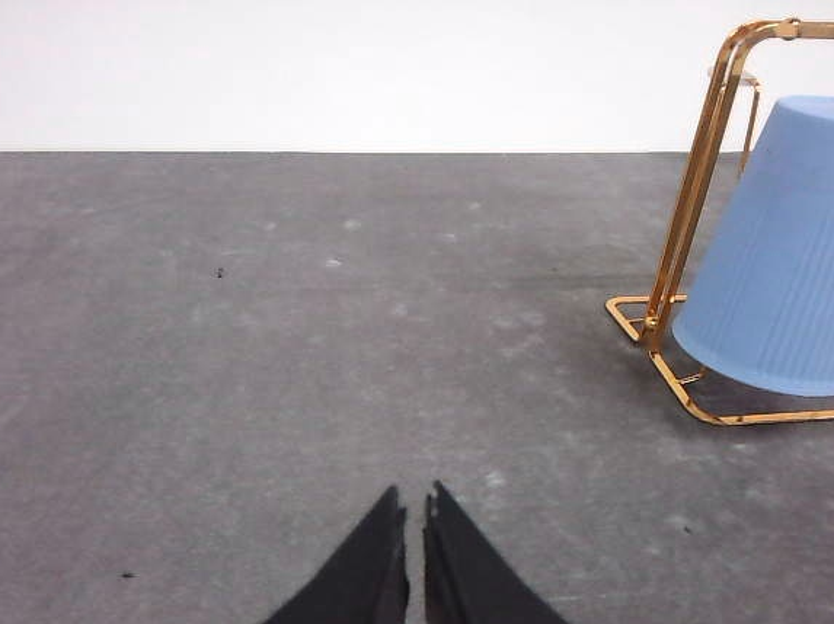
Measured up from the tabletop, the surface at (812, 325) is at 7.2 cm.
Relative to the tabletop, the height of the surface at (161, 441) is 0.0 cm.
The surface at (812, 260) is 9.9 cm above the tabletop.
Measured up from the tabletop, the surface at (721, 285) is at 7.5 cm.
